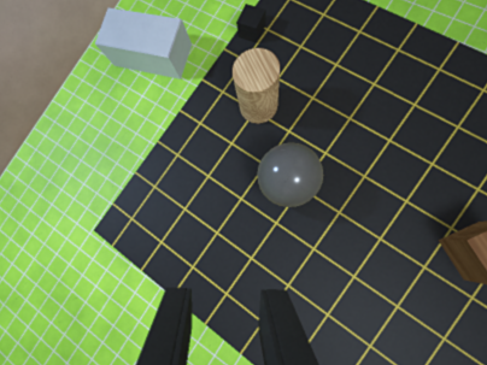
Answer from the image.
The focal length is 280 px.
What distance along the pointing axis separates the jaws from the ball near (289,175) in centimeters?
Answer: Roughly 16.0 centimeters
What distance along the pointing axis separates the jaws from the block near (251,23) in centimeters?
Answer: Roughly 28.4 centimeters
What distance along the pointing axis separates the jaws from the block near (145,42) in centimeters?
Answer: Roughly 27.4 centimeters
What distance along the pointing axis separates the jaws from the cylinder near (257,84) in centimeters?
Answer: Roughly 19.3 centimeters
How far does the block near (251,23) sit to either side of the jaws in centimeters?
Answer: 3.3 centimeters right
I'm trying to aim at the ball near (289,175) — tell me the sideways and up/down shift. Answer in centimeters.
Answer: 6.2 centimeters right, 2.2 centimeters up
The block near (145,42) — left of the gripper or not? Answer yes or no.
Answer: Yes
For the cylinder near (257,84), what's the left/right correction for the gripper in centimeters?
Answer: 3.2 centimeters right
